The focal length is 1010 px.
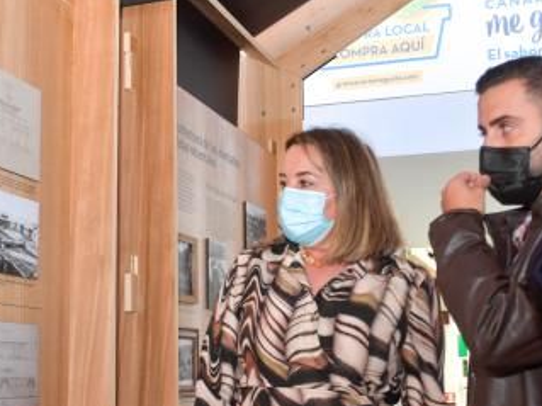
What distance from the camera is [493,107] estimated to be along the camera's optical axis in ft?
7.52

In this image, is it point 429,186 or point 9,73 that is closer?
point 9,73

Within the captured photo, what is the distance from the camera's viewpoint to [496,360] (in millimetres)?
1820

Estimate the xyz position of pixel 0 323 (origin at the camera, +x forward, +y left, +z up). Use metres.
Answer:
(2.24, 0.60, -0.27)

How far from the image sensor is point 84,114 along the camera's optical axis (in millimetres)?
2635

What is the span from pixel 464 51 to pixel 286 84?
1.91 m

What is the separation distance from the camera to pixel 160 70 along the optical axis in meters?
2.91

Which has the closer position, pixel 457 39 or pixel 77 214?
pixel 77 214

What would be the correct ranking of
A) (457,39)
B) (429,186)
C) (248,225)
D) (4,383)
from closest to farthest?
1. (4,383)
2. (248,225)
3. (457,39)
4. (429,186)

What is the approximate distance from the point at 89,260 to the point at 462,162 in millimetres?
5292

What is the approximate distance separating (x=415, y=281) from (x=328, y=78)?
367 cm

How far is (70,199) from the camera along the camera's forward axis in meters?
2.59

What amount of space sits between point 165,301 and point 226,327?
35 centimetres

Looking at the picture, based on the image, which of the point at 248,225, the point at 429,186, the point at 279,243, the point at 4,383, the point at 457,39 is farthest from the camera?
the point at 429,186

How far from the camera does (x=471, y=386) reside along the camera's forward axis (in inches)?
83.8

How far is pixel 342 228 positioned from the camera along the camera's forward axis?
2616 millimetres

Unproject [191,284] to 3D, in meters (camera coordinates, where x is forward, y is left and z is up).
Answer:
(3.27, 0.26, -0.26)

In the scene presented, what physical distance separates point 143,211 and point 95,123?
38 cm

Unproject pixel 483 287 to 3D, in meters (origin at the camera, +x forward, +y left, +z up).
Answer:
(1.87, -0.39, -0.16)

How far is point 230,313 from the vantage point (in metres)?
2.54

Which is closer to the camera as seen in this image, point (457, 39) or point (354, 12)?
point (354, 12)

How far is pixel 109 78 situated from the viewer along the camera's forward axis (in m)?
2.64

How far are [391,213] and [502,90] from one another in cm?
53
